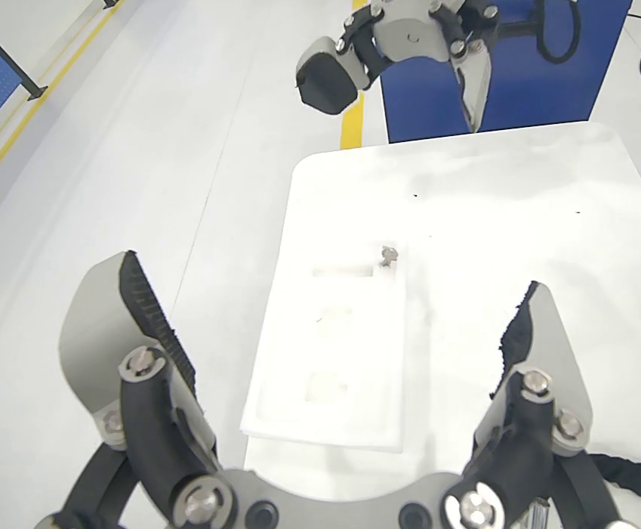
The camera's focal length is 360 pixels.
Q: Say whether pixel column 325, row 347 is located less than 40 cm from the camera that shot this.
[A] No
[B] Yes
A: [A]
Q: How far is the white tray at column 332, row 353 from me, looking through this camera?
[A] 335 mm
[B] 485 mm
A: [B]
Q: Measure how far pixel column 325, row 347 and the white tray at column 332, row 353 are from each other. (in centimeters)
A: 1.4 cm.
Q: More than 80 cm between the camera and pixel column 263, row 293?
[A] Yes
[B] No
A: [A]
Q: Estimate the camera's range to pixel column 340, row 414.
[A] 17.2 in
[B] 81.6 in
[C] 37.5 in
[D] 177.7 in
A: [A]
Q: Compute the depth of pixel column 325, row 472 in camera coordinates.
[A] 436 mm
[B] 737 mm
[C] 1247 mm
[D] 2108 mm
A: [A]
